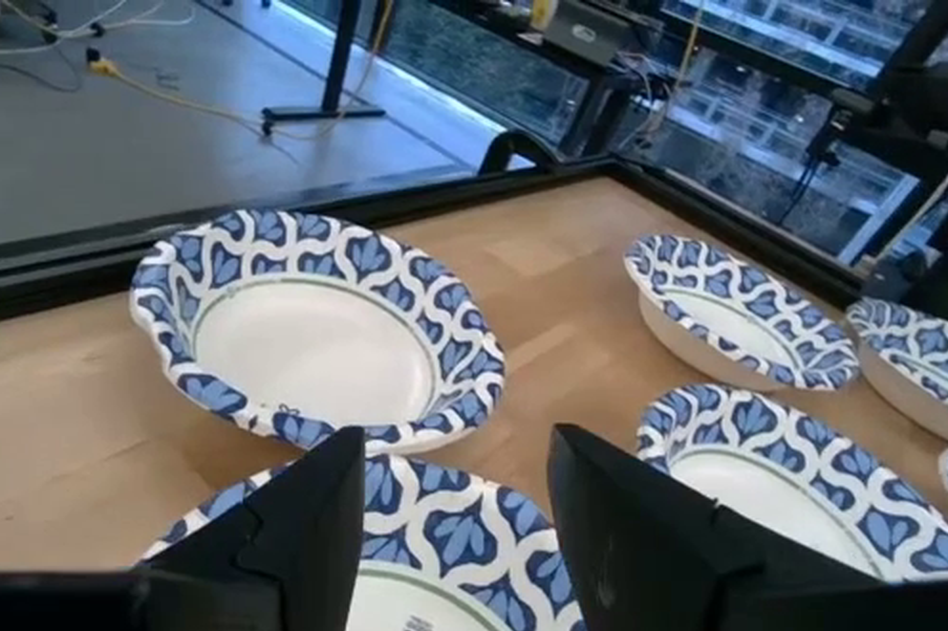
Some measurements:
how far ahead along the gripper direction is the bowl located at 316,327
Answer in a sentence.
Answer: Along the gripper's pointing direction, the bowl located at 316,327 lies ahead of the fingertips by 23.7 cm.
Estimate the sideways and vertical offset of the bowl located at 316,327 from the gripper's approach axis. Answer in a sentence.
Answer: The in-plane displacement from the gripper axis to the bowl located at 316,327 amounts to 5.9 cm to the left and 5.2 cm down.
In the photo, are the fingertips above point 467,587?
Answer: Yes.
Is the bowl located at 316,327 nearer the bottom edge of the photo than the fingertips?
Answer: No.
